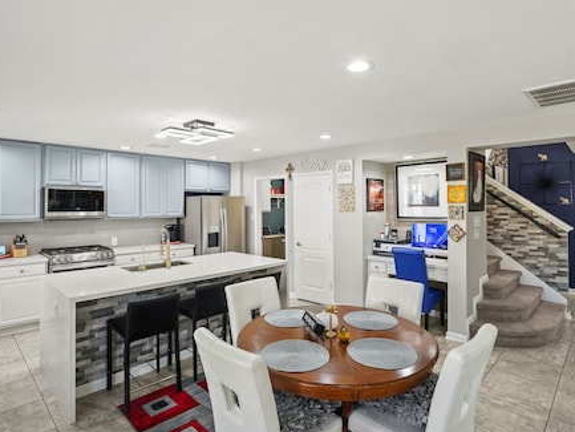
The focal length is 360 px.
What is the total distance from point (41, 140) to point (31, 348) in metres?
2.42

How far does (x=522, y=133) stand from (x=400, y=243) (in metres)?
2.07

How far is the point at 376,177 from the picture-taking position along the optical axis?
5.14m

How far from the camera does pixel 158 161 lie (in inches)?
228

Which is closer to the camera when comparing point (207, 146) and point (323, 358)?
point (323, 358)

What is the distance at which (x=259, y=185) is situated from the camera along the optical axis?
636 cm

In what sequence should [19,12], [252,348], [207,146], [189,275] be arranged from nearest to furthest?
[19,12] → [252,348] → [189,275] → [207,146]

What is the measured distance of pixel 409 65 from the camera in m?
2.08

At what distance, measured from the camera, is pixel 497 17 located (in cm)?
153

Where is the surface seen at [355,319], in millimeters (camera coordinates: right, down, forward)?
(472, 709, 2527)

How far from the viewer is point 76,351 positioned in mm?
2946

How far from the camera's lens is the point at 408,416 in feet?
5.90

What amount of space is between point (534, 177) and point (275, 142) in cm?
468

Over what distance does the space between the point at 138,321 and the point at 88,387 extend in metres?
0.84

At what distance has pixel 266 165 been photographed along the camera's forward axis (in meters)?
6.13

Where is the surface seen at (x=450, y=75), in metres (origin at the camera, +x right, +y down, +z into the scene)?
(1.04, -0.90, 2.22)

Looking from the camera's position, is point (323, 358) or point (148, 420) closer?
point (323, 358)

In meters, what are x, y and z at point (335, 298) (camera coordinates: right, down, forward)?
(0.70, 1.17, 5.24)

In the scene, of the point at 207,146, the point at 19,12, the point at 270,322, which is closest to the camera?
the point at 19,12

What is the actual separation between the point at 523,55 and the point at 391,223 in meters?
3.63

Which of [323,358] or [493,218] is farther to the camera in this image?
[493,218]

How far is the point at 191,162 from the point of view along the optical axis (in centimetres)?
616

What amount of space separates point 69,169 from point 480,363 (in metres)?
5.19
